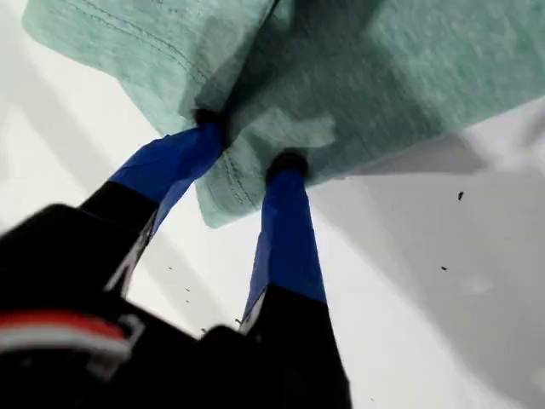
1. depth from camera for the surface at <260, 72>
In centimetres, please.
13.7cm.
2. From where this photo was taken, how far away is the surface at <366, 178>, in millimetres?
148mm from the camera.
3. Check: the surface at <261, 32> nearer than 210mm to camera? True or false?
True
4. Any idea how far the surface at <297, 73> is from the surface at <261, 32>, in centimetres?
Around 1.7cm.
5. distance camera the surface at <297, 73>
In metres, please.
Estimated at 0.131m.
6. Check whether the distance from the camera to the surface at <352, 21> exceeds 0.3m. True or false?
False
